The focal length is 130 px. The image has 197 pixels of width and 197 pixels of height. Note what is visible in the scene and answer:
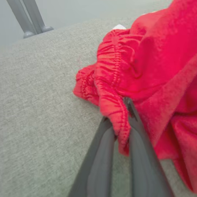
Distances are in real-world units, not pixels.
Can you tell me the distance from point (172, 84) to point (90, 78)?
71 millimetres

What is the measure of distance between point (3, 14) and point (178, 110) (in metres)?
0.555

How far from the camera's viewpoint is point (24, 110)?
0.137 metres

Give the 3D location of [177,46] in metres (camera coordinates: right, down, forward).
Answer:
(0.053, -0.036, 0.083)

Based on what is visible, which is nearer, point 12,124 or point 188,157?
point 188,157

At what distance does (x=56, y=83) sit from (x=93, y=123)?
2.57 inches

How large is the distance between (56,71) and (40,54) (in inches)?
1.87

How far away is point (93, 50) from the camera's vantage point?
183mm

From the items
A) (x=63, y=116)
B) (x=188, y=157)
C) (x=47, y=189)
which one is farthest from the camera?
(x=63, y=116)

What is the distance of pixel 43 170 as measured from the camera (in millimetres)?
105

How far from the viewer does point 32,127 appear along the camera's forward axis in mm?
125

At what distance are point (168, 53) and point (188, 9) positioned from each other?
1.17 inches

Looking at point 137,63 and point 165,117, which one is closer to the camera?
point 165,117

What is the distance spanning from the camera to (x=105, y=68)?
10.5 centimetres

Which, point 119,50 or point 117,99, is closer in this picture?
point 117,99

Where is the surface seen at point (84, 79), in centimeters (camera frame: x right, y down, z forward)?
(-1.3, -1.8, 12.6)

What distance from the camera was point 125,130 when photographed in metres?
0.077

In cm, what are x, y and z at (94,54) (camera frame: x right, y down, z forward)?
(-0.5, -5.8, 17.7)

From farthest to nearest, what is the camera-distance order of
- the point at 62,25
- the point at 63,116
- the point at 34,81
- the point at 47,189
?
the point at 62,25 → the point at 34,81 → the point at 63,116 → the point at 47,189

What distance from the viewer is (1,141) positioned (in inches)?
4.77

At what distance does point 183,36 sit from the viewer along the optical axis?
80 millimetres

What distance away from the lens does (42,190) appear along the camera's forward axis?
0.320ft

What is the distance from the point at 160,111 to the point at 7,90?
0.508ft
